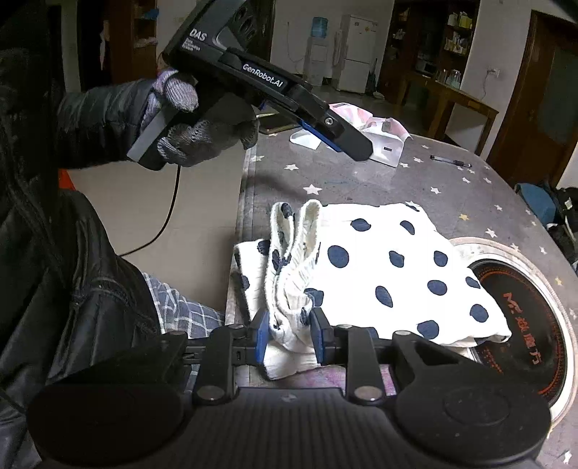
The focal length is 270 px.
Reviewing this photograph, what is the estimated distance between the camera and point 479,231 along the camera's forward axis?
1.279ft

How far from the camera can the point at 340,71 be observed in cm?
398.5

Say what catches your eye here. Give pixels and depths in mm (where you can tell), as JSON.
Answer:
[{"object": "bunched ribbed waistband", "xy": [292, 252]}, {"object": "pen", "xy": [450, 161], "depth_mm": 588}, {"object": "round induction hob", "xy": [520, 310]}]

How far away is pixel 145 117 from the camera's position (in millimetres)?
217

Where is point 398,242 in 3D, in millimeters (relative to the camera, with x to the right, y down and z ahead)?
(115, -7, 267)

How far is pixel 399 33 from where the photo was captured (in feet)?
10.981

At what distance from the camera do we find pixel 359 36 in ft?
11.449

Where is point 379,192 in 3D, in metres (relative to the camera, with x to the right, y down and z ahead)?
(0.150, -0.094, 0.421)

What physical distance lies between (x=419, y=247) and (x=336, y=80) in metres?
5.047

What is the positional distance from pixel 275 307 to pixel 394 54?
17.591 ft

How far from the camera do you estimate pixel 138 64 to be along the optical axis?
2.582m

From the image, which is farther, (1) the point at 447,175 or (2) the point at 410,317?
(1) the point at 447,175

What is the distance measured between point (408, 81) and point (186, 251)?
2845 mm

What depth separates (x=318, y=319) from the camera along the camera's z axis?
112 millimetres

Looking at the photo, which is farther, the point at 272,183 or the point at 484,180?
the point at 484,180

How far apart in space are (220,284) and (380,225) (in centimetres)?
94.3

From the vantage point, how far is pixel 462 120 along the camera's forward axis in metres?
2.538

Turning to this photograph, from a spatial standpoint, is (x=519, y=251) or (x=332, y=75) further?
(x=332, y=75)
